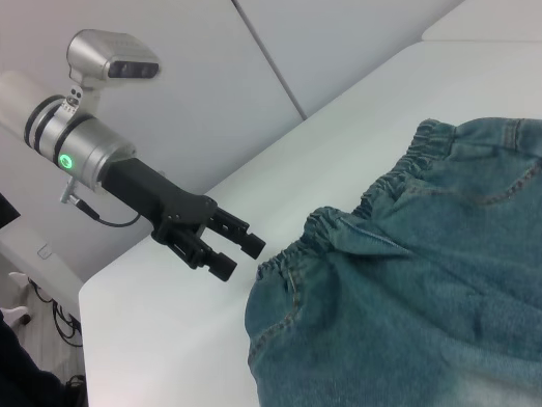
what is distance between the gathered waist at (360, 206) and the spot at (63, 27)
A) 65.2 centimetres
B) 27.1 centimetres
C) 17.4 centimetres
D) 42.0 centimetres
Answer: D) 42.0 centimetres
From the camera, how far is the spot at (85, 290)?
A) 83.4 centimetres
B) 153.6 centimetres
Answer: A) 83.4 centimetres
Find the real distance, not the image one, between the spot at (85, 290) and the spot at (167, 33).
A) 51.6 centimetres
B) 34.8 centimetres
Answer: B) 34.8 centimetres
